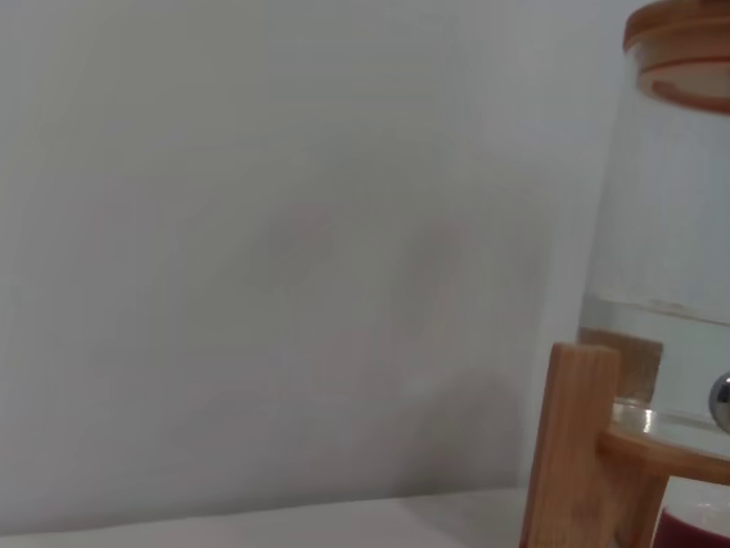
> Could you check if pixel [708, 111] is closer to the camera than 0.22 m? Return a boolean.
false
> Distance of pixel [260, 40] from the lens (meters)?
Looks like 0.446 m.
> Measure pixel [50, 314] to pixel [393, 542], straight line. In meters, please.
About 0.234 m.
> How far from pixel [708, 111] is pixel [363, 134] (meters)?
It's about 0.196 m.
> Can you tell how far pixel [363, 134] is from the camera (meters)?
About 0.493 m from the camera.
> Quick check: how far is pixel [284, 19] from pixel [260, 40] (meters)?
They're about 0.020 m apart.
